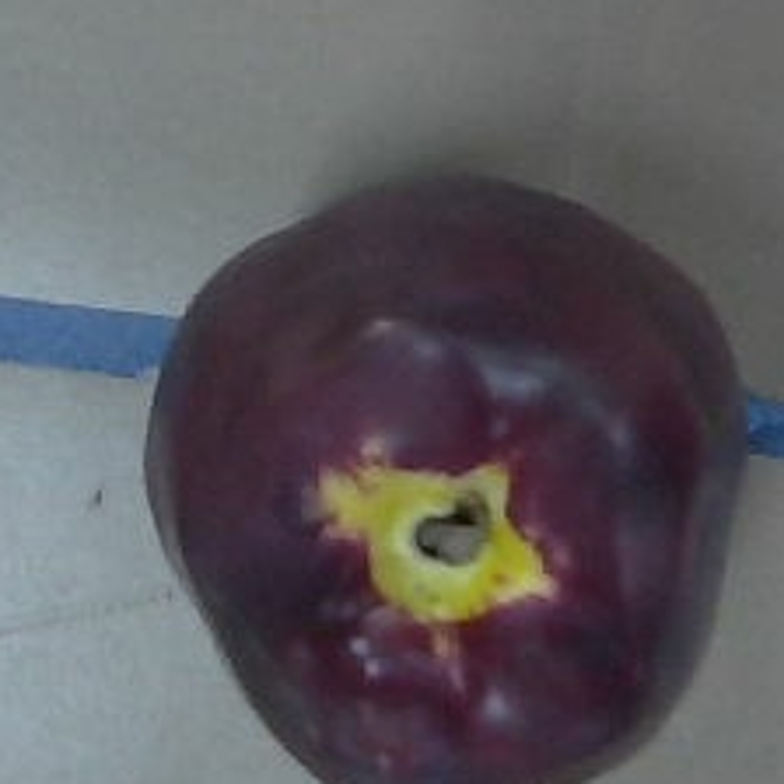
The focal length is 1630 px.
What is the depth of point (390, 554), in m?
0.174
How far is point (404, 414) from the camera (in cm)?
17.3
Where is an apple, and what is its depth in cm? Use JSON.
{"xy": [449, 488], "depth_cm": 17.2}
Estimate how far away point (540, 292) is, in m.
0.178
